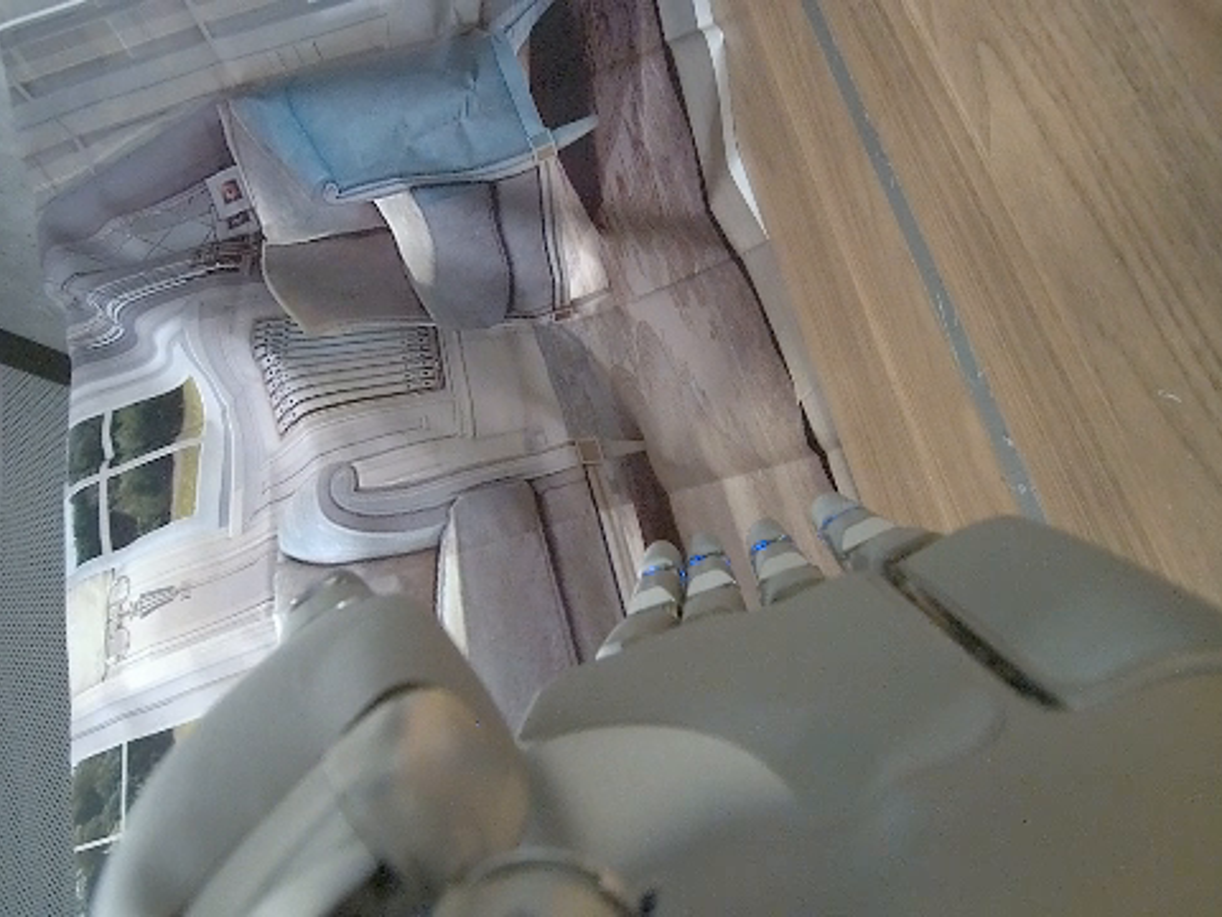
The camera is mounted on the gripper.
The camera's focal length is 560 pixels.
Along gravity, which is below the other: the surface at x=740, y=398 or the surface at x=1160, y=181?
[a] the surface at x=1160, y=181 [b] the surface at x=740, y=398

[a]

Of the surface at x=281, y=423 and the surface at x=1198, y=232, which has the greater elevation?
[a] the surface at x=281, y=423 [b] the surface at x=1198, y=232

[a]

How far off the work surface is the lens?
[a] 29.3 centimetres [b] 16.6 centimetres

[b]

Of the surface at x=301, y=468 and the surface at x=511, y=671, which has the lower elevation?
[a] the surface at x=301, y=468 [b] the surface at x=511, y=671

[b]

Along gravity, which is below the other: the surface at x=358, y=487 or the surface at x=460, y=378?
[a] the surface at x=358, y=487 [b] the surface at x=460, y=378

[b]

